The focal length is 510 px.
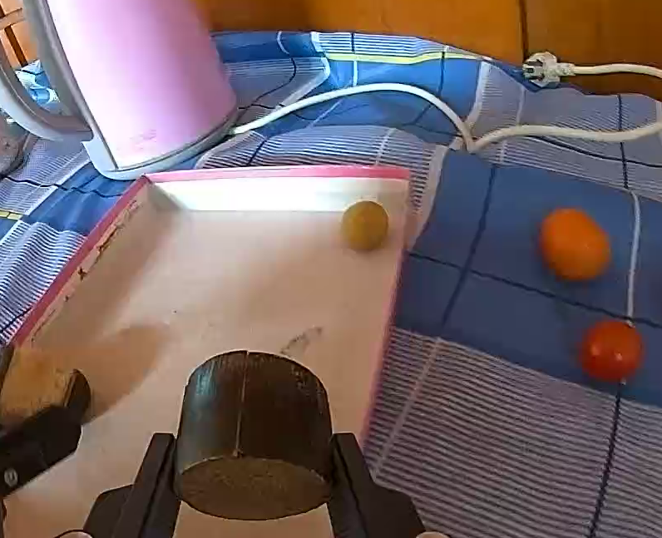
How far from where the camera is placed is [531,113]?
0.382m

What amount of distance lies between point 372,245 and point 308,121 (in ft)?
0.551

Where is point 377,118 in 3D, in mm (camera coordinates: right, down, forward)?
(37, -113, 374)

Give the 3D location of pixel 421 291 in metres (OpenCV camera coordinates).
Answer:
(0.048, 0.011, 0.266)

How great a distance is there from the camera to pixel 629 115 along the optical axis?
35.4cm

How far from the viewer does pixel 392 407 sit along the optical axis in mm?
217

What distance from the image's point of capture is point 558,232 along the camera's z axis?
0.811ft

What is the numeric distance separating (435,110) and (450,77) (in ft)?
0.154

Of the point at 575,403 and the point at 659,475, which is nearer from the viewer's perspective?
the point at 659,475

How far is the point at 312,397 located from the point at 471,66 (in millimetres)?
404

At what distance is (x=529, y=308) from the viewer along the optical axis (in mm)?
250

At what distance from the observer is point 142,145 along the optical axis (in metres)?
0.385

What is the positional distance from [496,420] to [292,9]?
0.456 metres

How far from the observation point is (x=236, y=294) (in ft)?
0.906

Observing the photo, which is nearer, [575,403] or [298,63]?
[575,403]

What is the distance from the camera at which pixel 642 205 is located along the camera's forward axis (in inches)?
10.99

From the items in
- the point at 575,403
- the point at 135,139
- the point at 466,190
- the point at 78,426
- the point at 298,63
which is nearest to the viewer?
the point at 78,426

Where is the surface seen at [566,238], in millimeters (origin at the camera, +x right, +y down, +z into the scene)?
(122, -17, 244)

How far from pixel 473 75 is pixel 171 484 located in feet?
1.388

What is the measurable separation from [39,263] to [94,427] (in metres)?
0.182

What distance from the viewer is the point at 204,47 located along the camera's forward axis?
0.387 m

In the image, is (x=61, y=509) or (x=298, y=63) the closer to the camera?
(x=61, y=509)

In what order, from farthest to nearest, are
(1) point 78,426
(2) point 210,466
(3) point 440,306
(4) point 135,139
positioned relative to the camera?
1. (4) point 135,139
2. (3) point 440,306
3. (1) point 78,426
4. (2) point 210,466
